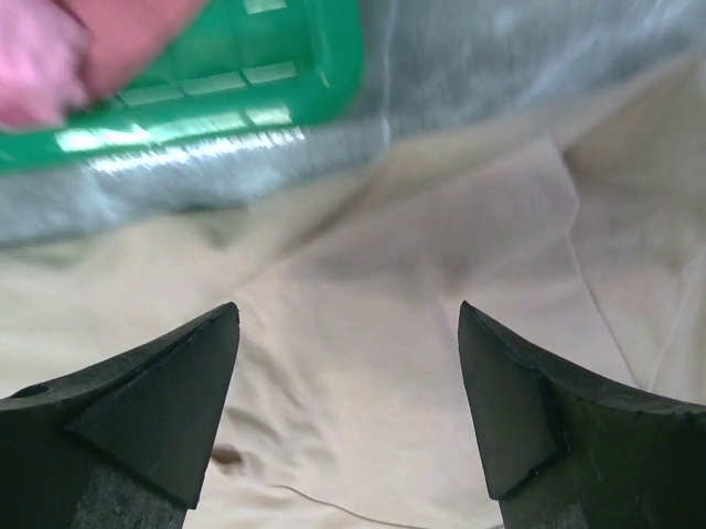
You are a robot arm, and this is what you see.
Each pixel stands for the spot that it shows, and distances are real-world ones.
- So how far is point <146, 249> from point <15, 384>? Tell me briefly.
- Close to 11.1 cm.
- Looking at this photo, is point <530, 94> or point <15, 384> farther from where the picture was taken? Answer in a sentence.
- Point <15, 384> is the farther one.
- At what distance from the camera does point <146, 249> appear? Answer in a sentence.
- The camera is 19.3 cm from point <146, 249>.
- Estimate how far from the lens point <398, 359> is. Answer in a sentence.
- It's 20.4 cm away.
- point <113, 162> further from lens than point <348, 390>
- No
